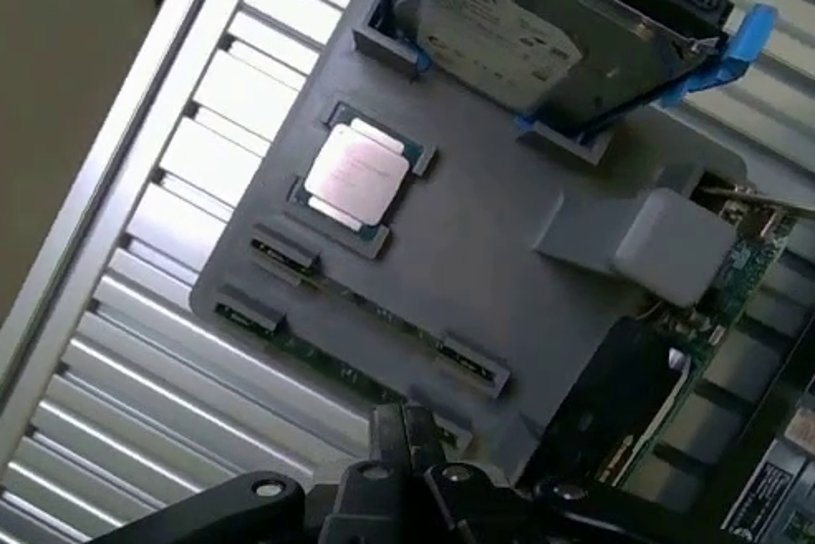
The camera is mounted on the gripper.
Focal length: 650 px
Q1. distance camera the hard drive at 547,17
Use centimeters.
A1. 20.5

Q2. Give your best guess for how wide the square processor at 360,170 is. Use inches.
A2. 1.7

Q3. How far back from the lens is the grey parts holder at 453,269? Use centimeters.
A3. 33.6

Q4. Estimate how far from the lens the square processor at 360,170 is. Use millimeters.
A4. 322

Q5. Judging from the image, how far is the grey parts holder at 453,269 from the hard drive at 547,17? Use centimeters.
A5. 15.6

